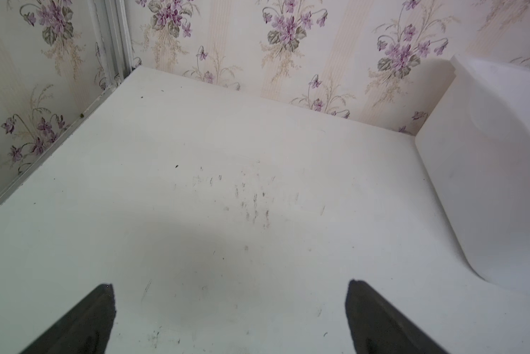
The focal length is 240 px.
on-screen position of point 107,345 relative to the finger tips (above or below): below
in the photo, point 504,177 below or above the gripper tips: above
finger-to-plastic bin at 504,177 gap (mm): 339
